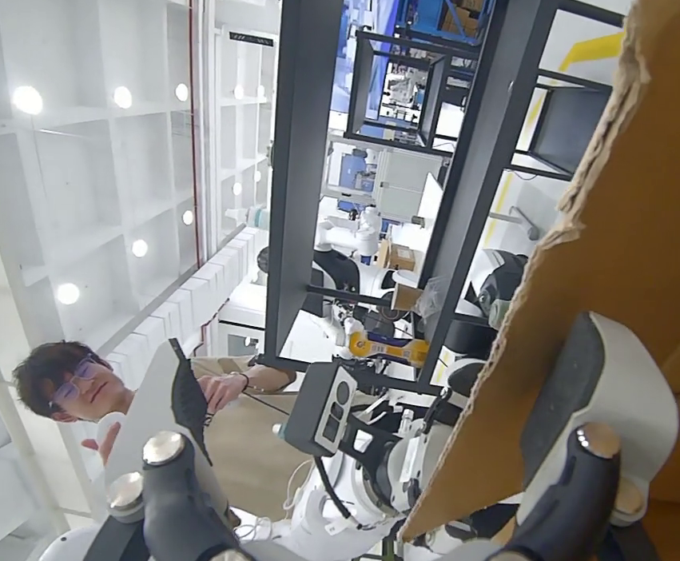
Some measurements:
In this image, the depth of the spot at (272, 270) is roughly 68.4 cm.
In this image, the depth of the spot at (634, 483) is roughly 6.7 cm.
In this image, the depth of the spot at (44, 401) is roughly 95.5 cm.
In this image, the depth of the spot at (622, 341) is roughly 7.7 cm.
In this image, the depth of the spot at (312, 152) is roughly 74.8 cm.
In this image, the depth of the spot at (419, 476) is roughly 25.5 cm.
